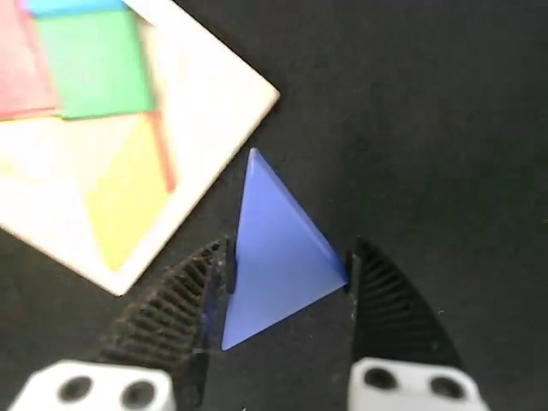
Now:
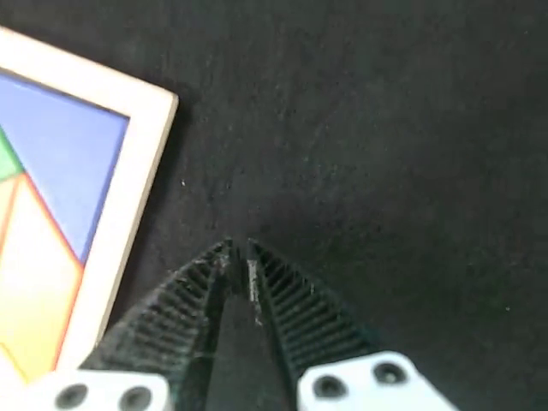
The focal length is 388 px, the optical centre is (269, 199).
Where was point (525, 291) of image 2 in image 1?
[454, 298]
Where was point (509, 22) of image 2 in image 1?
[518, 115]
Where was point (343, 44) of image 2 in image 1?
[397, 93]
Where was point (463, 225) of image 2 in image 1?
[430, 244]
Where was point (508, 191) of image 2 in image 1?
[469, 230]
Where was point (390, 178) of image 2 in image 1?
[393, 198]
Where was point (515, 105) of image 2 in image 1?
[498, 174]
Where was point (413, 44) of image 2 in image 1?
[446, 109]
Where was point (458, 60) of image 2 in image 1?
[472, 131]
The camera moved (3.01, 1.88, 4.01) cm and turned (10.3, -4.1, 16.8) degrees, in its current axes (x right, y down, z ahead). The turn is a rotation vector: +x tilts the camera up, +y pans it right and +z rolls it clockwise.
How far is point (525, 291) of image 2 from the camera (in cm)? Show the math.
In image 1: (454, 298)
Lens distortion: small
Without the rotation = (454, 298) rotated by (-10.3, 4.1, -16.8) degrees = (534, 312)
Shift in y = 312 - 291 = 21 px
Pixels from centre = 312 - 199 = 113 px
Depth = (focal length · move down - pixels from centre · move ahead) / shift = (388 · 1.88 - 113 · 4.01) / 21 = (729.44 - 453.13) / 21 = 276.31 / 21 = 13.2 cm
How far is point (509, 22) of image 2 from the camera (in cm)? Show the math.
In image 1: (518, 115)
Lens distortion: small
Without the rotation = (518, 115) rotated by (-10.3, 4.1, -16.8) degrees = (522, 111)
Shift in y = 111 - 22 = 89 px
Pixels from centre = 111 - 199 = -88 px
Depth = (focal length · move down - pixels from centre · move ahead) / shift = (388 · 1.88 - (-88) · 4.01) / 89 = (729.44 - (-352.88)) / 89 = 1082.32 / 89 = 12.2 cm
